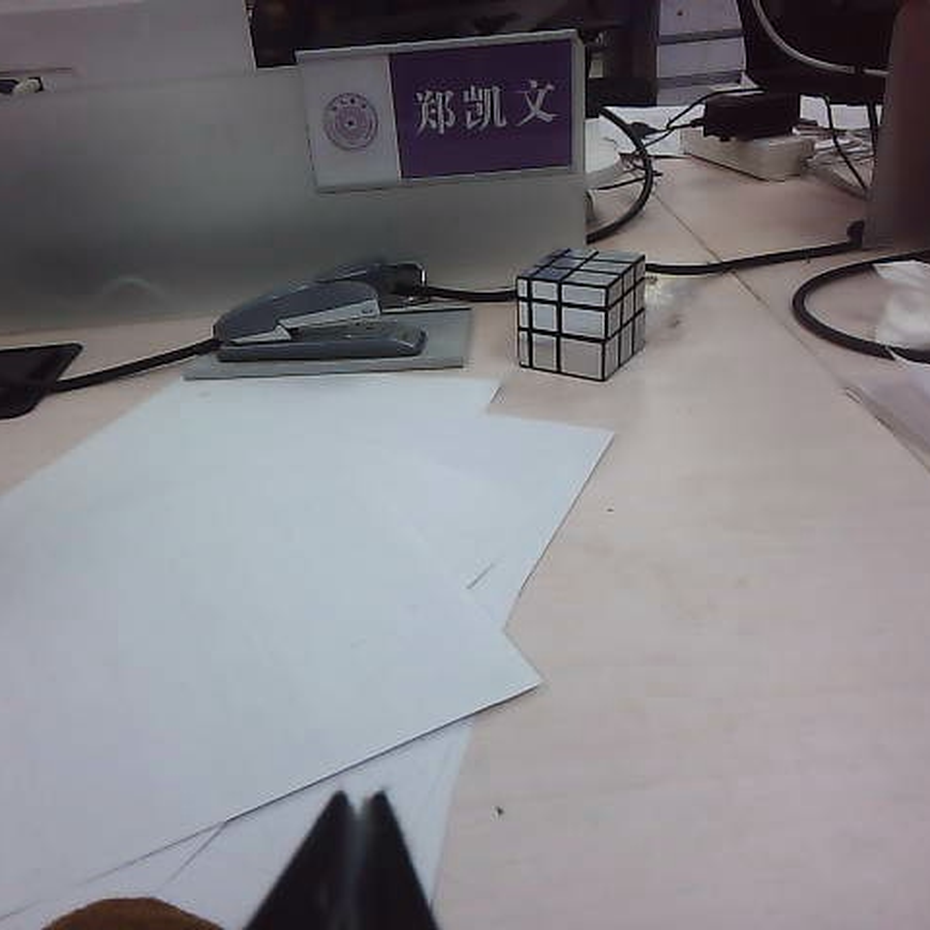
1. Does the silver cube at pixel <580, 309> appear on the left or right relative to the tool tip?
Right.
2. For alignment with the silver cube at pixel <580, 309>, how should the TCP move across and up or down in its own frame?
Right by 8.0 cm, then down by 10.4 cm.
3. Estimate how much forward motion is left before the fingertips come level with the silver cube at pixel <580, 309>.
Approximately 40.9 cm.
